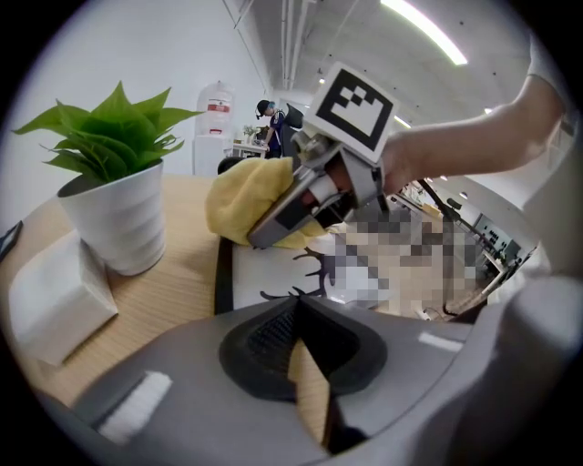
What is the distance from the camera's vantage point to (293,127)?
105.0 centimetres

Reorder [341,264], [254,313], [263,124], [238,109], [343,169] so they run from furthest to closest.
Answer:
[263,124] > [238,109] > [341,264] > [343,169] > [254,313]

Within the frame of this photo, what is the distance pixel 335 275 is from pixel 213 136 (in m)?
1.375

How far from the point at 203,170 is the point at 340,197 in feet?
4.548

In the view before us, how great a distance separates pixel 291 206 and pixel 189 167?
1355 mm

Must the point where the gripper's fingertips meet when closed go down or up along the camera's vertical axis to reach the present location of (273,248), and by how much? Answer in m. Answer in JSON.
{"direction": "up", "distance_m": 0.033}

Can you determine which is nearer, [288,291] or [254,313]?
[254,313]

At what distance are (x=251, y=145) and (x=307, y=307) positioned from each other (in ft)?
7.414

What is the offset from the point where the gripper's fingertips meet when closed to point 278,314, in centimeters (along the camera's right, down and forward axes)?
(-1.7, -0.2, -3.2)

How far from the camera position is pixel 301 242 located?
0.571 ft

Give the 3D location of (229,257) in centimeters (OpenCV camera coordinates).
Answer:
(-6.5, 2.6, 13.5)

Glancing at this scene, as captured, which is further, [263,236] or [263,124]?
[263,124]

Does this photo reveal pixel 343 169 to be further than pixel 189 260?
No

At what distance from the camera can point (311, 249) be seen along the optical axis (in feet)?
0.601

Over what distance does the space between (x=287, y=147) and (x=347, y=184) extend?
3.371 feet

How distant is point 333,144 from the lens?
9.4 centimetres

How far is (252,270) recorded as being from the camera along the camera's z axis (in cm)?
13.4

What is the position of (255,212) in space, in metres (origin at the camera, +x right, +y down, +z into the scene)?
(-0.036, -0.020, 0.134)

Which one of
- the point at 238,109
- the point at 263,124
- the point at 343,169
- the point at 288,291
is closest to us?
the point at 343,169

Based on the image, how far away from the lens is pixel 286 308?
0.294 ft

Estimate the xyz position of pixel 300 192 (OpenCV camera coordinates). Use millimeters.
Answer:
(7, -33, 111)

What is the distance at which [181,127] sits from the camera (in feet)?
2.362

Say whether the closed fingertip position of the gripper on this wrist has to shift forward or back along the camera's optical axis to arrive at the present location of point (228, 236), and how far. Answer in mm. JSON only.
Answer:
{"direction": "forward", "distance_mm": 33}

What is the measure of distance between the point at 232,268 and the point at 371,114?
180 millimetres

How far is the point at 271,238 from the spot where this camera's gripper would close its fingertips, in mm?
63

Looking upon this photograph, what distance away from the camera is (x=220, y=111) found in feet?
2.861

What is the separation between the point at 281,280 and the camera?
0.438 ft
